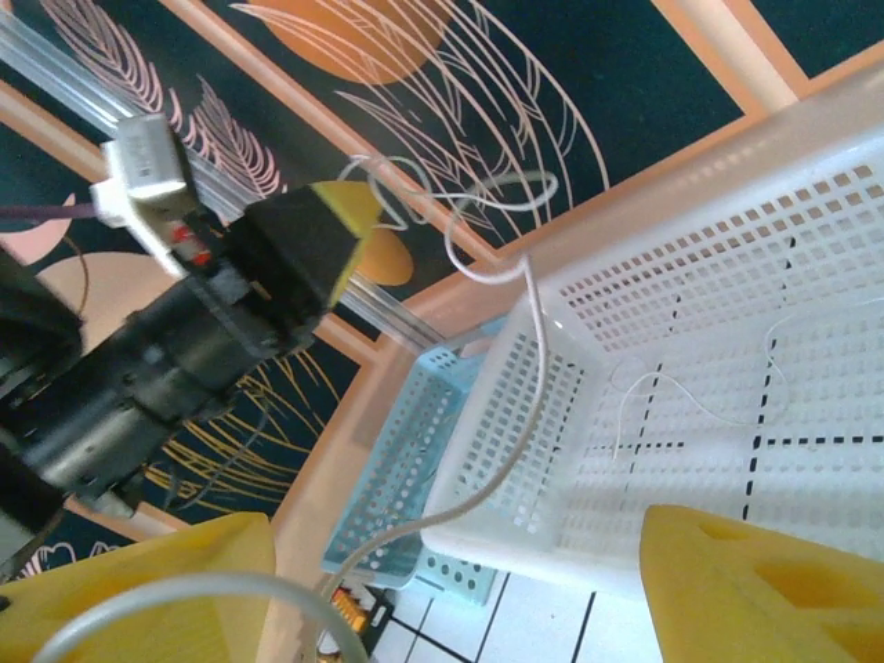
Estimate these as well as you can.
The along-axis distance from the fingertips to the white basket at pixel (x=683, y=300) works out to 33.4 cm.
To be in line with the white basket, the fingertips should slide 18.9 cm right.
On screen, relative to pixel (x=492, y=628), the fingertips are higher.
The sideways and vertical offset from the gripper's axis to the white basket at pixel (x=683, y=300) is 18.9 cm right and 9.5 cm down.
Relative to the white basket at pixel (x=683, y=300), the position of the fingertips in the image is lower.
